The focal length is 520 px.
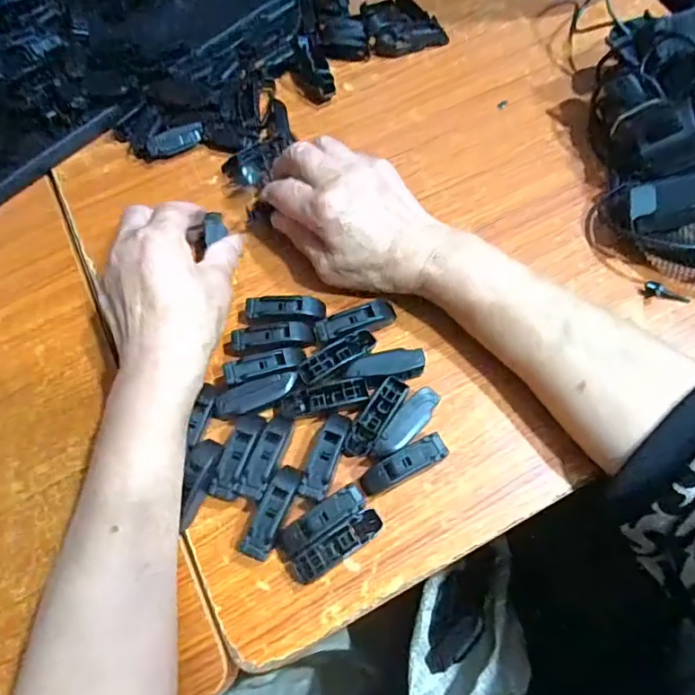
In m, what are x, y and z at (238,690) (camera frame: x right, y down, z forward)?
(-0.099, 0.312, 0.477)

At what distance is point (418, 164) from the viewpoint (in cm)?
43.2

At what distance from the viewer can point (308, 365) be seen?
1.140 feet

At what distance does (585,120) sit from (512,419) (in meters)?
0.273

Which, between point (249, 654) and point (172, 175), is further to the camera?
point (172, 175)

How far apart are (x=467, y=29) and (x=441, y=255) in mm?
296

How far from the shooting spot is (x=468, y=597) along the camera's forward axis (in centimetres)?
42.2

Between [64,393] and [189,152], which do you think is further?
[189,152]

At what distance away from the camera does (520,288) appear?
330 mm

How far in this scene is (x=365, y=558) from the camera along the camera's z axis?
1.007ft

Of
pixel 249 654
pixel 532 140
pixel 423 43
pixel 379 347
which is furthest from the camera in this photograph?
pixel 423 43

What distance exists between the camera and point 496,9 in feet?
1.655

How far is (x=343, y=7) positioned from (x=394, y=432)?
1.390 ft

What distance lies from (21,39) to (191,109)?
17.8 cm

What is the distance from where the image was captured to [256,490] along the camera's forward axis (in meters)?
0.312

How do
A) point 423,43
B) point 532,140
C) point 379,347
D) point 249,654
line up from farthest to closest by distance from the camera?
point 423,43 > point 532,140 > point 379,347 > point 249,654

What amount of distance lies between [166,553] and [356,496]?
4.29 inches

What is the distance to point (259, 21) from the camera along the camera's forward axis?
0.501 meters

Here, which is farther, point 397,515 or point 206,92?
point 206,92

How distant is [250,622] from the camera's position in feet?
0.969

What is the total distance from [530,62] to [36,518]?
20.96 inches

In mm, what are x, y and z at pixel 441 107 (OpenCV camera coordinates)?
(82, -211, 460)

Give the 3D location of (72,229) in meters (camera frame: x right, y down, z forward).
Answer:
(-0.221, -0.095, 0.422)
